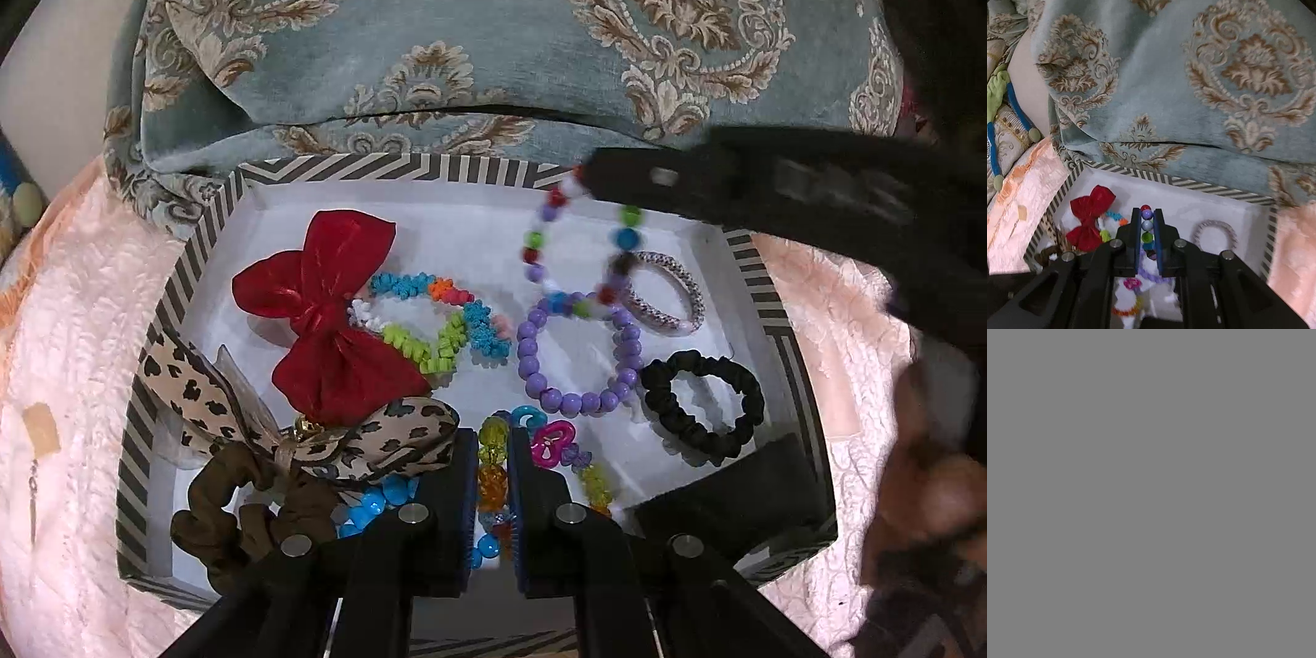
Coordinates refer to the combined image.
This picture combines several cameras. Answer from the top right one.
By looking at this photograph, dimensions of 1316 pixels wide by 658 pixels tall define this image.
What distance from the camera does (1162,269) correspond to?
6.2 cm

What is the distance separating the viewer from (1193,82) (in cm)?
18.1

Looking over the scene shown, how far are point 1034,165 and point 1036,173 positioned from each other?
0.140 ft

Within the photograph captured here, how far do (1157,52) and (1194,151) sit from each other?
0.527 ft

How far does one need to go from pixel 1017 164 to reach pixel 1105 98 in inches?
22.54

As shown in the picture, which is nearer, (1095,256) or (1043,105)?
(1095,256)

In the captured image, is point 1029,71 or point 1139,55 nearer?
point 1139,55

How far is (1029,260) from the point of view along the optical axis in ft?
0.537

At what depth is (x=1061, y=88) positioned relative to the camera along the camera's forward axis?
0.239m

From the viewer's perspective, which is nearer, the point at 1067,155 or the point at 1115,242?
the point at 1115,242

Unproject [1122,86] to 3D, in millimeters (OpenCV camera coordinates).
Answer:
(-48, -137, 243)

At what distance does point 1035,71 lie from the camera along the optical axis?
1.117 ft

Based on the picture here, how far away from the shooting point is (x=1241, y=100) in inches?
6.44

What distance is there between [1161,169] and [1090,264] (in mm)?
196

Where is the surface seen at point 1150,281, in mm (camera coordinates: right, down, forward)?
(0, 141, 148)

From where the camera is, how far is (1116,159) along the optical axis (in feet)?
1.000

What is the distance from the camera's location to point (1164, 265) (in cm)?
6.2
